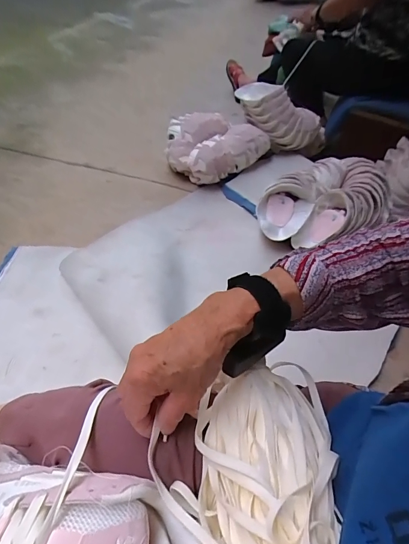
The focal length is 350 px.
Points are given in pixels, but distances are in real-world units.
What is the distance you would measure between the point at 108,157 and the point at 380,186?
3.409ft

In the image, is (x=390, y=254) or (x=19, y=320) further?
(x=19, y=320)

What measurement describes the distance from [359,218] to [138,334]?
29.31 inches

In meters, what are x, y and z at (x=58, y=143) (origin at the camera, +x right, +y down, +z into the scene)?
(-0.630, -0.555, 1.486)

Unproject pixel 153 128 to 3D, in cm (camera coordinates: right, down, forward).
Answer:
(-23.2, -65.7, 157.7)

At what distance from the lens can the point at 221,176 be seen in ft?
4.307

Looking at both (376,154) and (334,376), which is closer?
(334,376)

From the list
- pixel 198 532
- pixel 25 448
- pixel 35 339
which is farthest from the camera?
pixel 35 339

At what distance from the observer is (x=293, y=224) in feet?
3.483

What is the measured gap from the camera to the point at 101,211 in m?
1.113

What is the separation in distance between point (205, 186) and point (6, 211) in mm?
679

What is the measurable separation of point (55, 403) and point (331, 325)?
32.6 cm

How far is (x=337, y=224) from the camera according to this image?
1.044m

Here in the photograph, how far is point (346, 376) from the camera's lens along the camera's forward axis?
83.8cm

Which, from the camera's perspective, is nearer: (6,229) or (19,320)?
(19,320)

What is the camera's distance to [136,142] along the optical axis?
4.925 feet

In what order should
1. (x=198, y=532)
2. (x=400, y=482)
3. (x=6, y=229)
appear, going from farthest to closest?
(x=6, y=229) > (x=198, y=532) > (x=400, y=482)

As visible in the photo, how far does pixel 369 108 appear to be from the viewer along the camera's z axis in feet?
4.354

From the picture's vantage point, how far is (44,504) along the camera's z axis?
0.262m

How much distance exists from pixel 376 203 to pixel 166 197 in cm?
72.9

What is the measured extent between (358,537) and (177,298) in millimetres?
691

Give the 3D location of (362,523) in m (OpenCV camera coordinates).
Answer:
(0.108, 0.171, 0.235)

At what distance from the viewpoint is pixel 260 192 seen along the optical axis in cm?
130.0
